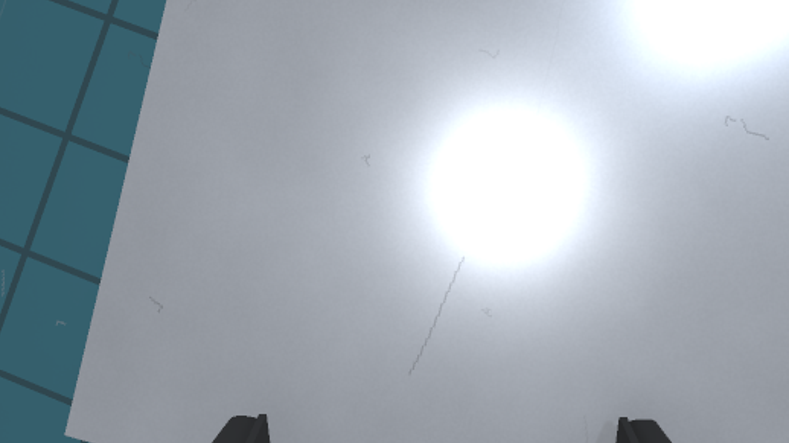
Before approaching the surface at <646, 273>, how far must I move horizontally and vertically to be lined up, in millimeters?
right: 48 millimetres and up: 35 millimetres
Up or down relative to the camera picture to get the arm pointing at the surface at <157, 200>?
up
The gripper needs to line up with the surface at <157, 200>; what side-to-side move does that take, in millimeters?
left: 72 millimetres
